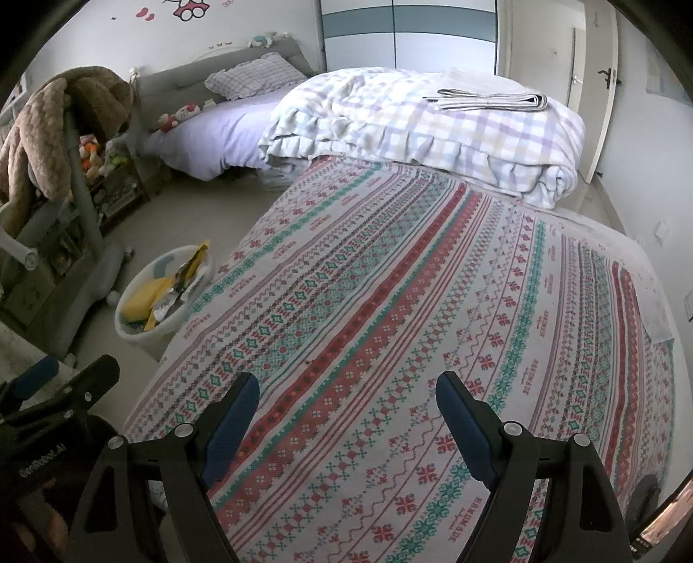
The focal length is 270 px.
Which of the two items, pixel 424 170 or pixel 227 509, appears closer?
pixel 227 509

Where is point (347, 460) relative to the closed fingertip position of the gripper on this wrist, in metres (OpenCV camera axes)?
(-0.002, 0.080, 0.047)

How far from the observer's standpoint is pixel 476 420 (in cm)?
7.4

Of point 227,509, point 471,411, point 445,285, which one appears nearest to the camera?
point 471,411

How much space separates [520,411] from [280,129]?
24.86 inches

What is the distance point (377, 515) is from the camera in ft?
0.485

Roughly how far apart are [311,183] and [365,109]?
199 mm

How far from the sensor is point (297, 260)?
0.308 meters

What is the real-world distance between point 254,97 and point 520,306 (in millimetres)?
1564

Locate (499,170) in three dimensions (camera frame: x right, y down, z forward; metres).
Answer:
(0.237, -0.211, 0.333)

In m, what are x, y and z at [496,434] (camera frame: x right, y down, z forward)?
(0.046, 0.040, 0.067)

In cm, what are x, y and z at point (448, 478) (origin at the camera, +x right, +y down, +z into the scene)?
(7.5, 13.0, 16.0)

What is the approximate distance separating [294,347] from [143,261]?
3.336 ft

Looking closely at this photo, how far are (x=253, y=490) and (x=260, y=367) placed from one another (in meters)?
0.110

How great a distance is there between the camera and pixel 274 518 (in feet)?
0.480

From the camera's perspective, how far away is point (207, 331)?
251 mm

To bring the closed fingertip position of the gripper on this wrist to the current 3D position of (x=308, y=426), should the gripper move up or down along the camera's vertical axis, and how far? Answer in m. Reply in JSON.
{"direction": "down", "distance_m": 0.059}

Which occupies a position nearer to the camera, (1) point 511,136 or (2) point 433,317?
(2) point 433,317

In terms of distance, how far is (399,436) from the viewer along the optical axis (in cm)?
18.5

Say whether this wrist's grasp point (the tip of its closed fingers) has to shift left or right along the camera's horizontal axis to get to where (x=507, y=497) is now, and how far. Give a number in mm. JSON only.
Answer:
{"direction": "right", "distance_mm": 37}

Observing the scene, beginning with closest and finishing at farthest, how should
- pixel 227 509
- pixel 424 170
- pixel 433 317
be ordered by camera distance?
pixel 227 509 < pixel 433 317 < pixel 424 170

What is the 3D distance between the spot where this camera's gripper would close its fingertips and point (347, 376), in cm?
9.3

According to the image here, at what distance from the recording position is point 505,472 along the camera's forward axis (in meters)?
0.051

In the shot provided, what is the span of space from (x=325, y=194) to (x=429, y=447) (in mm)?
376

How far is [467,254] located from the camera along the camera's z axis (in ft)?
0.989

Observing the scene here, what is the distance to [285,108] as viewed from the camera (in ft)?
1.508

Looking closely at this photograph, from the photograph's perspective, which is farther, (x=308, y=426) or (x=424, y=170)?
(x=424, y=170)
